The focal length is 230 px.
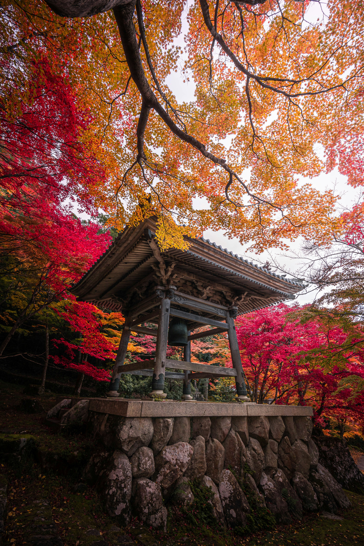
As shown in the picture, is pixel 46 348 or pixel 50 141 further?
pixel 46 348

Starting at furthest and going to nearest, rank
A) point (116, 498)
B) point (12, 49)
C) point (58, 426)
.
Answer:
point (58, 426), point (12, 49), point (116, 498)

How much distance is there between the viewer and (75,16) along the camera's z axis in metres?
2.08

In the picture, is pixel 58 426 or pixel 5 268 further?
pixel 5 268

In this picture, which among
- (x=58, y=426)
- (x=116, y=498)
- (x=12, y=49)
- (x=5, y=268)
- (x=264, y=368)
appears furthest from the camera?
(x=5, y=268)

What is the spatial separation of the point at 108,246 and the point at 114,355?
4.46 meters

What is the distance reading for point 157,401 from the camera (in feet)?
14.1

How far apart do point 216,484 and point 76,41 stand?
890cm

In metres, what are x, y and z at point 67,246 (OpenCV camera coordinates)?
(-4.09, -0.95, 8.30)

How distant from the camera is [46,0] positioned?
1849 mm

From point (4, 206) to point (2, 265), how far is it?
388 cm

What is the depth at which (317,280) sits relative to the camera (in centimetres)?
596

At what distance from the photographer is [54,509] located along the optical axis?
124 inches

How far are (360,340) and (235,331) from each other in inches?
125

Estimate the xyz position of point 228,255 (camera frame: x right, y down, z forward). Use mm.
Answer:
(1191, -443, 5965)

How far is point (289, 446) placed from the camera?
5.79 m

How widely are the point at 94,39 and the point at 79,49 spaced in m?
0.38

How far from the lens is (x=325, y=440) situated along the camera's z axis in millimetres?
6730

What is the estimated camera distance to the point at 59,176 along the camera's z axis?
708cm

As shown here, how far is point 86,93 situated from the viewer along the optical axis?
541 centimetres

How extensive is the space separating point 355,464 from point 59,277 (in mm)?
11753

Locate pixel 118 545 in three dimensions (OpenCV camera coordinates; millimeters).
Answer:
(-747, 3231, 2758)

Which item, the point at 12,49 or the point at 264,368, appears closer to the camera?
the point at 12,49
